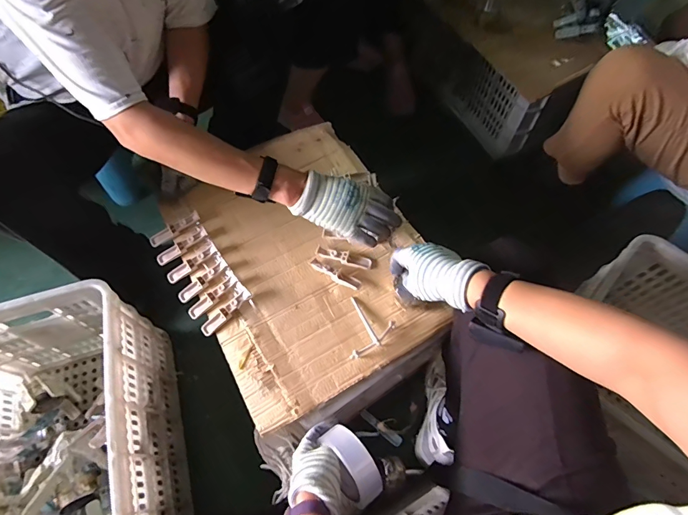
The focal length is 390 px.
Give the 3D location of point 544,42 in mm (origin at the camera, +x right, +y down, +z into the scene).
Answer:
(512, -551, 1005)

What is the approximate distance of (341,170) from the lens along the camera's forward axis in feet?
2.575

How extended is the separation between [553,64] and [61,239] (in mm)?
1133

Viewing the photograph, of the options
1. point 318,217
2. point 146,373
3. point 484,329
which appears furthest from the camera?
point 146,373

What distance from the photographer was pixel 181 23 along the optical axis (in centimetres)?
79.2

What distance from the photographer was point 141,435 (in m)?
0.682

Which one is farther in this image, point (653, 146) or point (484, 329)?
point (653, 146)

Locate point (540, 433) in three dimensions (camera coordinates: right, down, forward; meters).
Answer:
(0.241, 0.215, 0.481)

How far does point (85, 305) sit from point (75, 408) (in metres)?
0.275

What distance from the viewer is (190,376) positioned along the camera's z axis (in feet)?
2.972

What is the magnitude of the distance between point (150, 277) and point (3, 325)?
0.875ft

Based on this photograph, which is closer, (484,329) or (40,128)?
(484,329)

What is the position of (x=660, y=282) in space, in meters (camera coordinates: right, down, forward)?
(0.613, 0.048, 0.759)

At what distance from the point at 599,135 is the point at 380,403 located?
28.53 inches

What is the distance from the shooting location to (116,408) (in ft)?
2.024

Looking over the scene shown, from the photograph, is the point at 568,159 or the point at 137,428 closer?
the point at 137,428

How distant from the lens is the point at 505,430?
52.5 cm

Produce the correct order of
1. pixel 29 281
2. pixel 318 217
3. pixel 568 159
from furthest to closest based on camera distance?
pixel 29 281 → pixel 568 159 → pixel 318 217

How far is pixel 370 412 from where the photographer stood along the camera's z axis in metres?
0.846

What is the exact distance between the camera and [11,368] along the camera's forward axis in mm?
838

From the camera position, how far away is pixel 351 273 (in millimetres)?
696

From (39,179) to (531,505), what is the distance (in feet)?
2.774

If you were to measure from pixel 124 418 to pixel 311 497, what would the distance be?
35.7 centimetres
